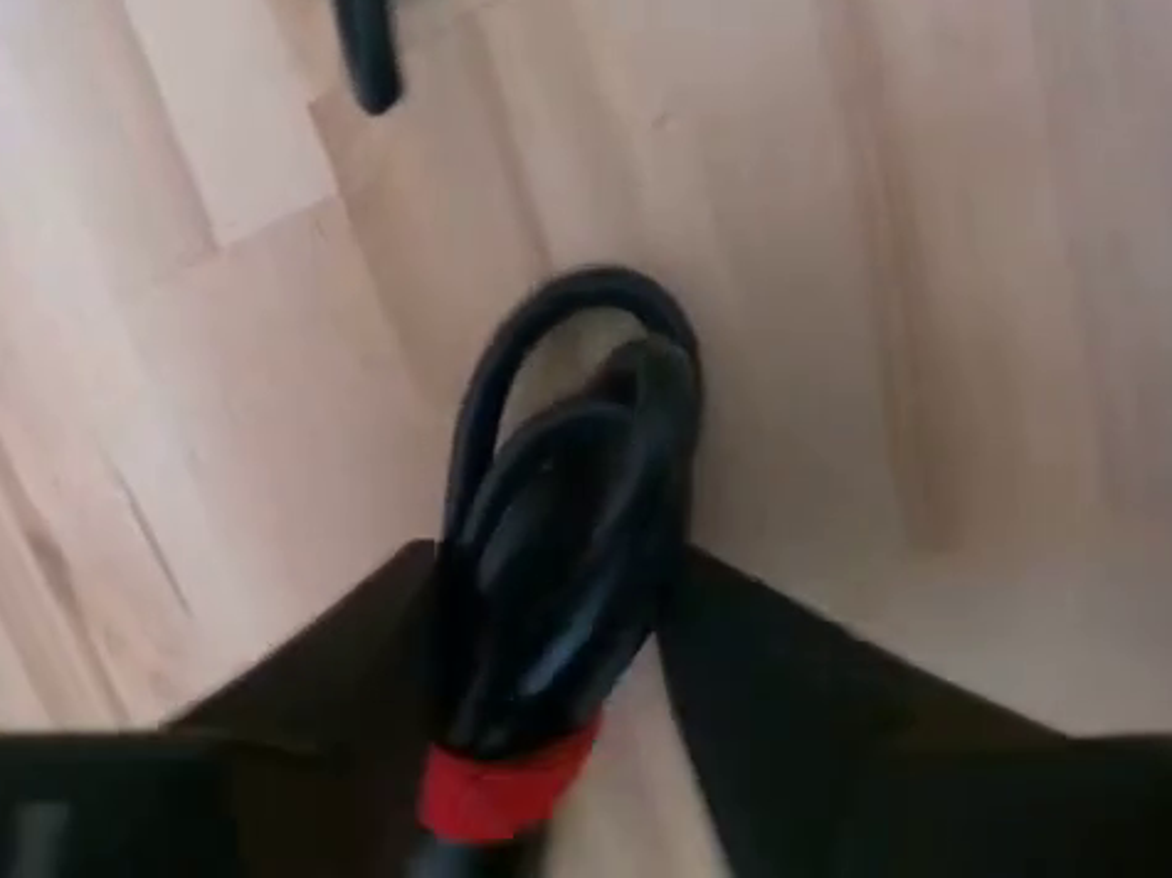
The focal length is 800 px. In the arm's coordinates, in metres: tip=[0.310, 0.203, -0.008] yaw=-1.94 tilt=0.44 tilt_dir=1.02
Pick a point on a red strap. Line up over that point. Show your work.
Red strap: pixel (487, 802)
Where the gripper would land: (554, 580)
Offset right in the picture: about -0.001 m
Offset up in the picture: about -0.022 m
Picture right, in the arm's axes = (cos(yaw), sin(yaw)) = (cos(-1.94), sin(-1.94)) = (-0.361, -0.933)
Picture up, in the arm's axes = (-sin(yaw), cos(yaw)) = (0.933, -0.361)
Move = offset right * picture right + offset up * picture up = -0.001 * (-0.361, -0.933) + (-0.022) * (0.933, -0.361) = (-0.020, 0.009) m
Target = tip + move = (0.310, 0.203) + (-0.020, 0.009) = (0.290, 0.212) m
Distance to move = sqrt((-0.020)^2 + 0.009^2) = 0.022 m
Lined up before the move (within 0.02 m)? 0.022 >= 0.02, so no
